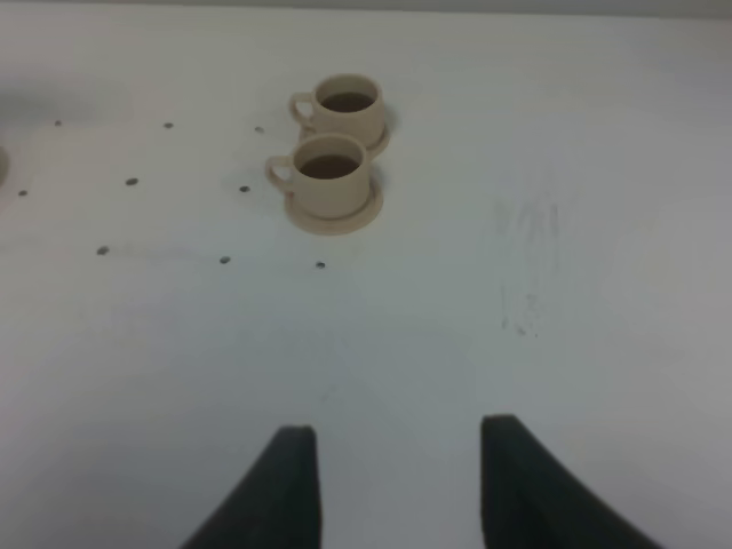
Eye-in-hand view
**What distance is the spot at column 47, row 33 from the camera at? Report lengths in cm. No need to be exact.**
71 cm

**Which object has the greater depth, the spot at column 142, row 22 or the spot at column 447, row 293?**
the spot at column 142, row 22

**Tell me how far into the scene the spot at column 162, row 285 sits, measured from the camera. Report lengths in cm. No need to be exact.**
47 cm

**distance camera the spot at column 336, row 87
Report lengths in cm. No need to be exact.**
54 cm

**The spot at column 538, row 340 nearer to the lens than the spot at column 119, row 248?**
yes

**how far is the spot at column 336, row 87 from the spot at column 119, row 248 in real life
Report lengths in cm. No need to be exact.**
20 cm

